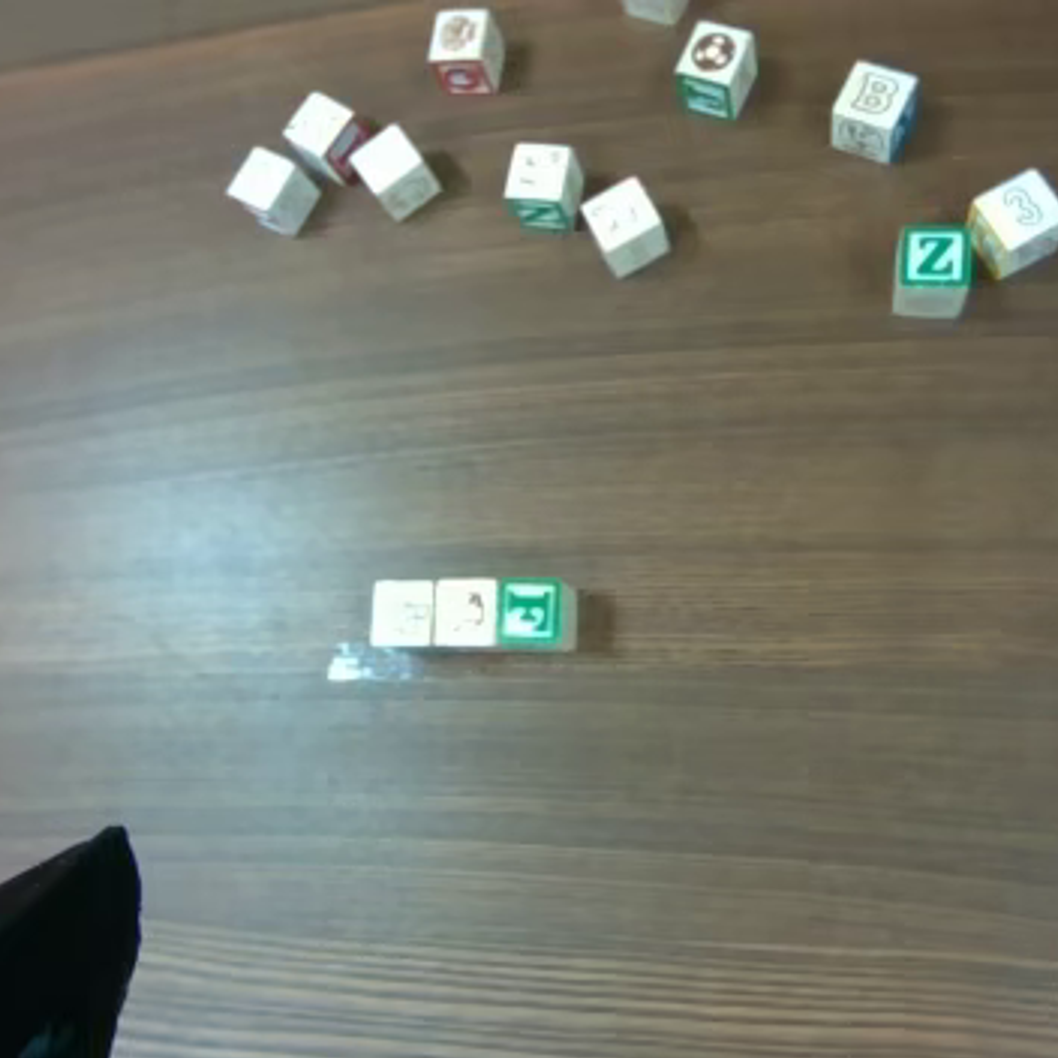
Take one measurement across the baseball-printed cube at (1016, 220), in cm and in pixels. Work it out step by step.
Real size ≈ 3.6 cm
Endpoints: (1001, 188), (1037, 261)
Size in the image = sqrt((1037 - 1001)^2 + (261 - 188)^2) = 81 px
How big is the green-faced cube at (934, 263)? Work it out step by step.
Real size ≈ 4.0 cm
Endpoints: (931, 318), (936, 228)
Size in the image = sqrt((936 - 931)^2 + (318 - 228)^2) = 90 px
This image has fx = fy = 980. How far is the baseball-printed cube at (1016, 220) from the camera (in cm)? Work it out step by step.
Depth = focal length * real size / size in the image = 980 * 3.6 / 81 = 43.6 cm
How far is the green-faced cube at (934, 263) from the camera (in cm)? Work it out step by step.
Depth = focal length * real size / size in the image = 980 * 4.0 / 90 = 43.6 cm
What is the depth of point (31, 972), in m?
0.078
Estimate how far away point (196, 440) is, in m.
0.525
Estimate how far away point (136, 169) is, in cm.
57.6
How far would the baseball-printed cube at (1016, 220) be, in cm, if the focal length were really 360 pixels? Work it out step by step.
Depth = focal length * real size / size in the image = 360 * 3.6 / 81 = 16.0 cm
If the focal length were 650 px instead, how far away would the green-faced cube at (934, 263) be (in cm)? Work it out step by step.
Depth = focal length * real size / size in the image = 650 * 4.0 / 90 = 28.9 cm
